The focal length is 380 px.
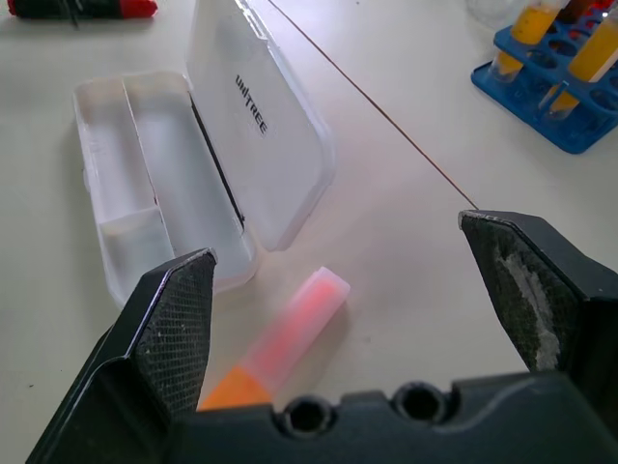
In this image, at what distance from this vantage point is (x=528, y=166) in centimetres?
35.1

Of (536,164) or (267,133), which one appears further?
(536,164)

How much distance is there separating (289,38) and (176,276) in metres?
0.36

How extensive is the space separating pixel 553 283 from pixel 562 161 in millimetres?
374

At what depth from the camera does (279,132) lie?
0.20 meters

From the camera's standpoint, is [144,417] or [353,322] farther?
[353,322]

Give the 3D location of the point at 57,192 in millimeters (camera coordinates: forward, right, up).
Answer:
(236, -155, 25)

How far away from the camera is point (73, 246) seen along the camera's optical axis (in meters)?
0.22

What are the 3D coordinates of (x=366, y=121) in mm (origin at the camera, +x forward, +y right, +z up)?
(336, 55, 98)

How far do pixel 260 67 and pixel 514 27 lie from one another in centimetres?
27.9

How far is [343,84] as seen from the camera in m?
0.36

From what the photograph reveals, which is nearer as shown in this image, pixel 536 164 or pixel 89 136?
pixel 89 136

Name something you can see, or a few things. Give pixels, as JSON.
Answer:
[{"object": "red marker", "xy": [87, 9]}]

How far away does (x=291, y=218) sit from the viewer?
0.20 metres

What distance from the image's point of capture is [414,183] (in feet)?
1.01

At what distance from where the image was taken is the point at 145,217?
0.24 meters

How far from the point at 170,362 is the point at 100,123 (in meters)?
0.26

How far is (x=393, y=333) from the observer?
0.23 m
